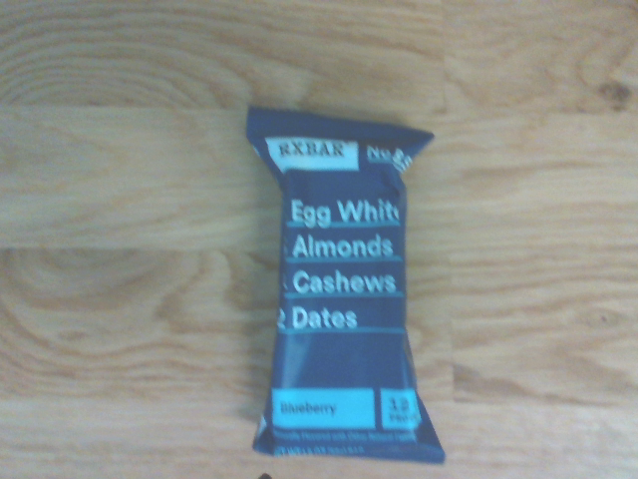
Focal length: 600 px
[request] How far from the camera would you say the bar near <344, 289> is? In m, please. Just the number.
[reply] 0.21
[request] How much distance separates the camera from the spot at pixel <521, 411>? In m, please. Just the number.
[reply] 0.23
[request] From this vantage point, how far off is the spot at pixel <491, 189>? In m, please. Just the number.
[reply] 0.24
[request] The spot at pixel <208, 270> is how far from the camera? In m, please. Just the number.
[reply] 0.23
